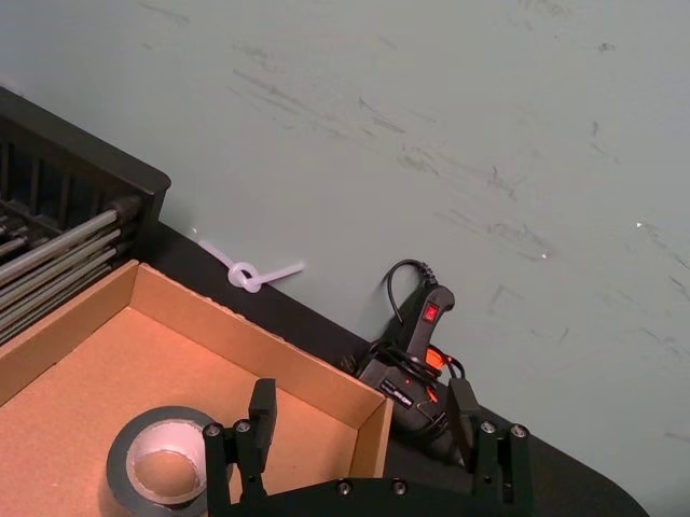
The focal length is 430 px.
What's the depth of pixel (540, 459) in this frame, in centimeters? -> roughly 36.4 cm
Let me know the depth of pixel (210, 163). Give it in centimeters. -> roughly 35.8 cm
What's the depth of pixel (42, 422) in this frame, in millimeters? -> roughly 218 mm
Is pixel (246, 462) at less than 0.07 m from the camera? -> no
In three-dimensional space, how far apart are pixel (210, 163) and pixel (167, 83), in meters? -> roughly 0.069 m
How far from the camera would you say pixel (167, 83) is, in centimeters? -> roughly 33.9 cm
